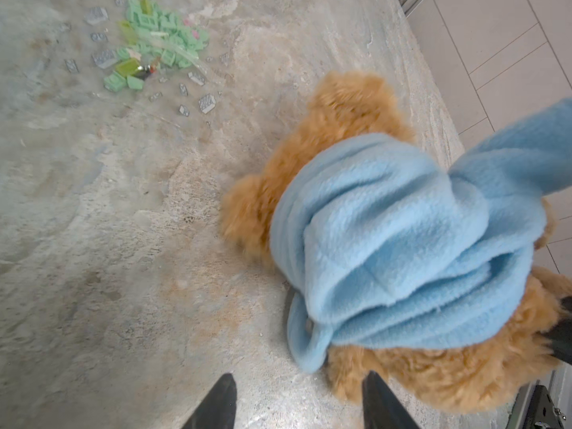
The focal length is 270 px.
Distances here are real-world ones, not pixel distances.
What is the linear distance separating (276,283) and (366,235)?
10.5 cm

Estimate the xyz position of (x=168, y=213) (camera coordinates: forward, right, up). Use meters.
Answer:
(0.175, -0.075, 0.000)

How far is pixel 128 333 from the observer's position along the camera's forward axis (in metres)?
0.141

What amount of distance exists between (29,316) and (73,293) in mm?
17

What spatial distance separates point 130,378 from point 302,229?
11.3 centimetres

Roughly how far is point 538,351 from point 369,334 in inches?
3.58

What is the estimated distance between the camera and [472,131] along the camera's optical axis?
1.938ft

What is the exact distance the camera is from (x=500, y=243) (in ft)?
0.375

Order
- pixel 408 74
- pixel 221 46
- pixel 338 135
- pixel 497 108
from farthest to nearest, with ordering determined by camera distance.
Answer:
pixel 497 108 → pixel 408 74 → pixel 221 46 → pixel 338 135

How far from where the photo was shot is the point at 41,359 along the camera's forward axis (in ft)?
0.398

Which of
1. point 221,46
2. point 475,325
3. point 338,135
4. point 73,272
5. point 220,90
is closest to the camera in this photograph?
point 475,325

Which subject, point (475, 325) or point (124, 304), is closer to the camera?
point (475, 325)

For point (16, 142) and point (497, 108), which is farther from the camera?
point (497, 108)

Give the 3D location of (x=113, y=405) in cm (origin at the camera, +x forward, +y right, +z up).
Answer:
(12.7, -8.4, -8.7)

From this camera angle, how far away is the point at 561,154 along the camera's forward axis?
0.401 feet

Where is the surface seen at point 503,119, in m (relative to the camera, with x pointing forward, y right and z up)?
(0.547, 0.457, 0.185)

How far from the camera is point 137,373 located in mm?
137

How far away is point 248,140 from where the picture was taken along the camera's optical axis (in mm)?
233

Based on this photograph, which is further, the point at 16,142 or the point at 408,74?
the point at 408,74

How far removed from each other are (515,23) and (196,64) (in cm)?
63.7

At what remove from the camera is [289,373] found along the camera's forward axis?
0.180m

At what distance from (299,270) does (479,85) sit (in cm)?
66.6

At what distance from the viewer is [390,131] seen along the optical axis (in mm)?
180
